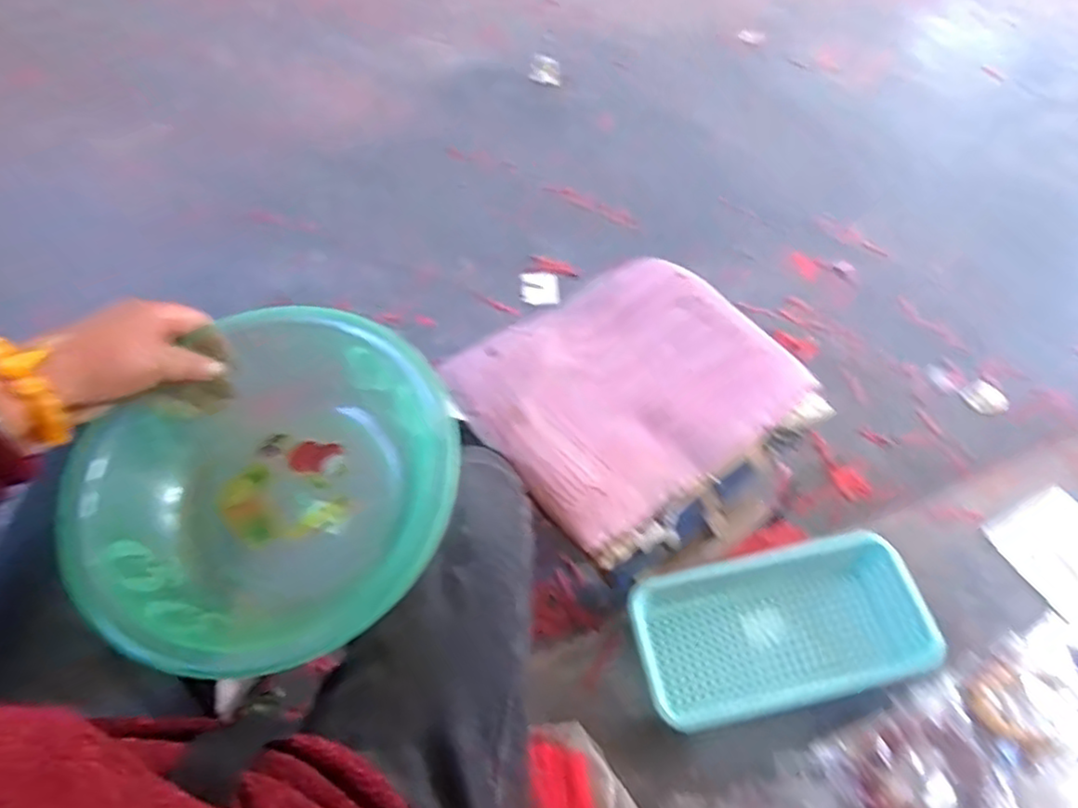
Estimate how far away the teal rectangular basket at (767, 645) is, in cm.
63.8
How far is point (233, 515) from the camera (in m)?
0.408
